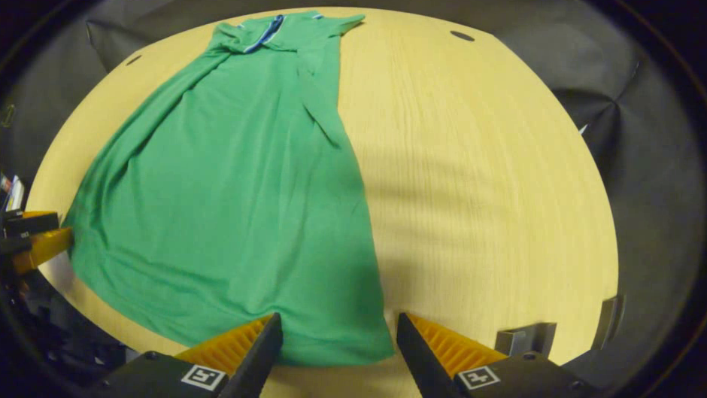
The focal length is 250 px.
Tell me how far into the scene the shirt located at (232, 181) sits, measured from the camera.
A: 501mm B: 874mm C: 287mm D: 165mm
D
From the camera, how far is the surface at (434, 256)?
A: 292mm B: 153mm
B
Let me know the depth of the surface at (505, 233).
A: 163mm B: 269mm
A
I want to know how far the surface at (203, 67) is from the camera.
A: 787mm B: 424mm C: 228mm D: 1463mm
C
